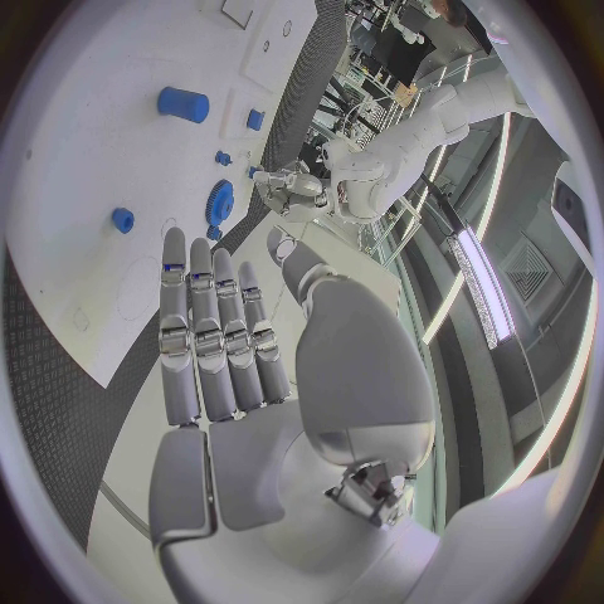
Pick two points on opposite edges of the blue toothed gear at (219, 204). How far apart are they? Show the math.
Physical size ~ 8.0 cm
Edges: (211, 239), (226, 180)
Size in pixels = sqrt((226 - 211)**2 + (239 - 180)**2) = 61 px
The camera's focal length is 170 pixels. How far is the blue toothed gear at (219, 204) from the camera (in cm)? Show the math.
Distance = focal length * physical size / size in pixels = 170 * 8.0 / 61 = 22.3 cm
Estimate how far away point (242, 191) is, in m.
0.31
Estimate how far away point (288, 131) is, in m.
0.38
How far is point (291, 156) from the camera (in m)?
0.54
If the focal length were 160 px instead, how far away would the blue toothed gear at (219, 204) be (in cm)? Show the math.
Distance = focal length * physical size / size in pixels = 160 * 8.0 / 61 = 21.0 cm
